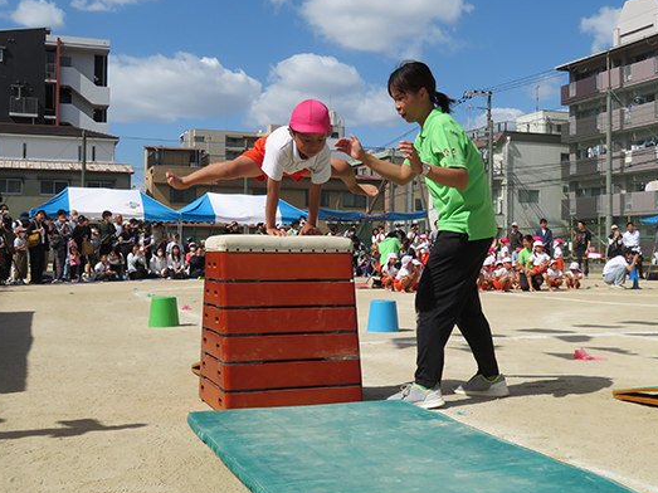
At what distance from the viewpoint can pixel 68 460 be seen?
9.56ft

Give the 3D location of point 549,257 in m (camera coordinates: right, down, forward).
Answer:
(6.13, 0.30, 17.77)

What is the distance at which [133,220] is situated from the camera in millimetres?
21951

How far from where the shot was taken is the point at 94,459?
293cm

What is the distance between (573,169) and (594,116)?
4187 mm

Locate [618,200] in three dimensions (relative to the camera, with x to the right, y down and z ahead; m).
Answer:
(19.54, -3.10, 42.94)

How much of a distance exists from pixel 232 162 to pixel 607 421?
10.5 feet

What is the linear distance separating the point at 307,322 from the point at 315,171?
1495mm

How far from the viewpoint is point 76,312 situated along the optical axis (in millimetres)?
9949

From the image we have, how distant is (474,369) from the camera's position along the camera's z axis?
5495mm

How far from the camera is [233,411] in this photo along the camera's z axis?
11.7ft

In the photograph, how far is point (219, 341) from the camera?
372 centimetres

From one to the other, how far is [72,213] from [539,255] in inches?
558

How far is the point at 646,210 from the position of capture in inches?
1608

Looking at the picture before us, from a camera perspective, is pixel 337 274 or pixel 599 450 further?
pixel 337 274

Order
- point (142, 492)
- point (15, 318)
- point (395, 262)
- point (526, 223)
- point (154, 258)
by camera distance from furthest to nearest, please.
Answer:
point (526, 223) → point (154, 258) → point (395, 262) → point (15, 318) → point (142, 492)

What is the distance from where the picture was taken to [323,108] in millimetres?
4491

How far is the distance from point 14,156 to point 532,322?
52.4 meters

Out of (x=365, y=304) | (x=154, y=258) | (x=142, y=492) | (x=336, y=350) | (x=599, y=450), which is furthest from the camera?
(x=154, y=258)

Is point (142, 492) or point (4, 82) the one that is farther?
point (4, 82)

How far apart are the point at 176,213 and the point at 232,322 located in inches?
764

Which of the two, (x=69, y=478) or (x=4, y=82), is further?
(x=4, y=82)

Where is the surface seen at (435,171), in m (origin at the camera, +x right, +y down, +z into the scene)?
(0.61, -0.43, 3.64)
